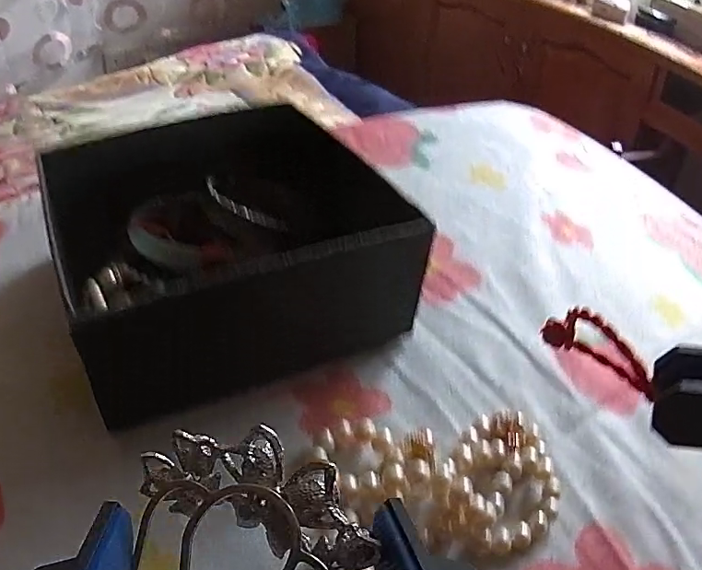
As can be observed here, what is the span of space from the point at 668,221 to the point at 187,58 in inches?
47.28

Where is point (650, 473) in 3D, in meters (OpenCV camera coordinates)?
(0.124, 0.069, 0.196)

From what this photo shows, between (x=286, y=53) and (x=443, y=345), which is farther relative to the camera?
(x=286, y=53)

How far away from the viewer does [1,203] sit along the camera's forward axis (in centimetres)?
77.0

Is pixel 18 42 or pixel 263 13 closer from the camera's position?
pixel 18 42

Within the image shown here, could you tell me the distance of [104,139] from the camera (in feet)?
0.788

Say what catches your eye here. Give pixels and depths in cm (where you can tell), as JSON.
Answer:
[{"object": "silver flower hair comb", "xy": [255, 491], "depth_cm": 11.2}, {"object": "cord", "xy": [596, 343]}, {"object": "black open box", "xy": [245, 298], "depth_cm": 17.5}]

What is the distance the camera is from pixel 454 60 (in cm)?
161.2

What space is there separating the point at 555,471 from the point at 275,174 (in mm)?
193

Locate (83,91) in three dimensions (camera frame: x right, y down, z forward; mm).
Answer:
(-584, -463, 1140)

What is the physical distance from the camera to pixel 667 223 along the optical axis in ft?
1.176

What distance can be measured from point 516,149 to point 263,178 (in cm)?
21.1

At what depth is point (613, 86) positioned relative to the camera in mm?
1238

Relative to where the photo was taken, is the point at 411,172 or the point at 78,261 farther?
the point at 411,172

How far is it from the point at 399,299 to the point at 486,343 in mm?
51

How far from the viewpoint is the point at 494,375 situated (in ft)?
0.745

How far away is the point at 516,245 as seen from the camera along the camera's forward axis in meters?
0.303

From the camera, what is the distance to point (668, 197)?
1.287 feet
